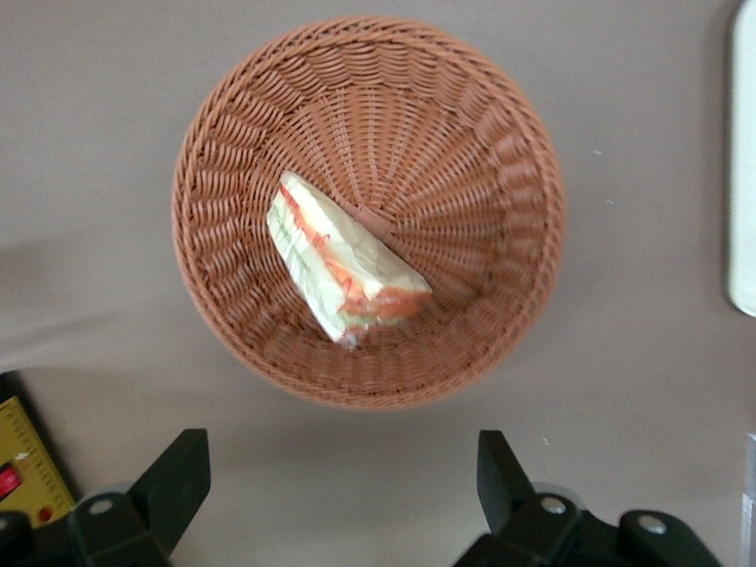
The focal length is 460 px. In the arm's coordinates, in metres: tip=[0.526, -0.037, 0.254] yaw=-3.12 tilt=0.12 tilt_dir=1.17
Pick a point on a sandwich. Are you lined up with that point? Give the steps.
Sandwich: at (341, 265)
Spot straight below the gripper: (370, 316)
Gap right in the image ~ -0.018 m
Gap up in the image ~ 0.030 m
Image right, in the arm's axes = (cos(yaw), sin(yaw)) = (cos(-3.12), sin(-3.12)) = (-1.000, -0.022)
Image up, in the arm's axes = (-sin(yaw), cos(yaw)) = (0.022, -1.000)
Move = gap right * image right + gap up * image up = -0.018 * (-1.000, -0.022) + 0.030 * (0.022, -1.000) = (0.019, -0.030) m
Target = tip + move = (0.526, -0.037) + (0.019, -0.030) = (0.545, -0.067) m
Distance to move = sqrt(0.019**2 + (-0.030)**2) = 0.036 m
Lined up (within 0.02 m)? 0.036 >= 0.02, so no
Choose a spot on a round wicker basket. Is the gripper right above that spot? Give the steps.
Round wicker basket: at (495, 130)
Spot straight below the gripper: (370, 316)
Gap right in the image ~ 0.090 m
Gap up in the image ~ 0.115 m
Image right, in the arm's axes = (cos(yaw), sin(yaw)) = (cos(-3.12), sin(-3.12)) = (-1.000, -0.022)
Image up, in the arm's axes = (-sin(yaw), cos(yaw)) = (0.022, -1.000)
Move = gap right * image right + gap up * image up = 0.090 * (-1.000, -0.022) + 0.115 * (0.022, -1.000) = (-0.087, -0.117) m
Target = tip + move = (0.526, -0.037) + (-0.087, -0.117) = (0.439, -0.154) m
Distance to move = sqrt((-0.087)**2 + (-0.117)**2) = 0.146 m
Lined up (within 0.02 m)? 0.146 >= 0.02, so no
